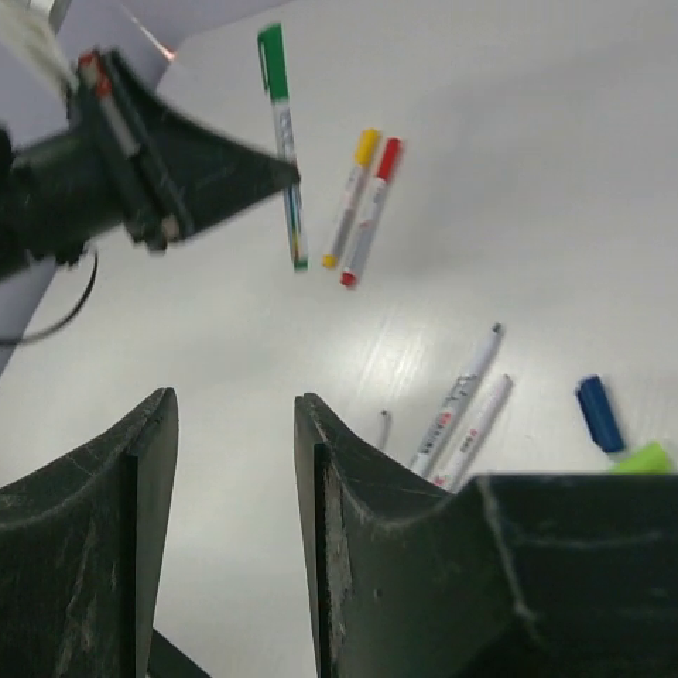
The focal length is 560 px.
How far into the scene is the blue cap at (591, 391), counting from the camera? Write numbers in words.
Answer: thirty centimetres
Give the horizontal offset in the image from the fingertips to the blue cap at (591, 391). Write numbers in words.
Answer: nineteen centimetres right
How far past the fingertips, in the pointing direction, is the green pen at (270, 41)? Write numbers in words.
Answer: twenty-four centimetres
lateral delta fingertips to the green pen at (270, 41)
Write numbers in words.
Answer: one centimetre right
